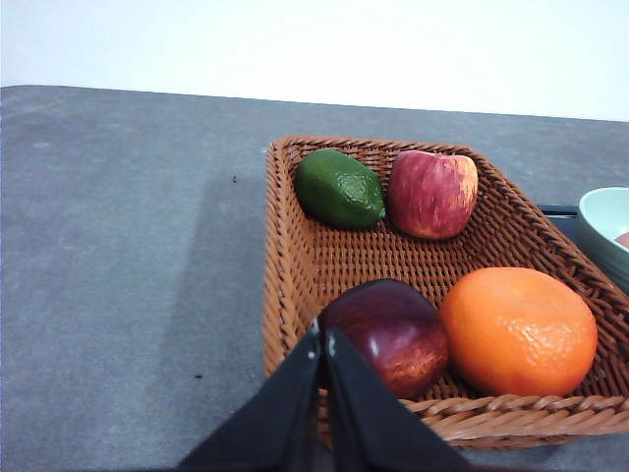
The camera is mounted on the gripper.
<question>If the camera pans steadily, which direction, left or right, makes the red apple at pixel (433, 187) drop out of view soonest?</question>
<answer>left</answer>
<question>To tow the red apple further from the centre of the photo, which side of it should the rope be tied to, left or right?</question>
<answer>right</answer>
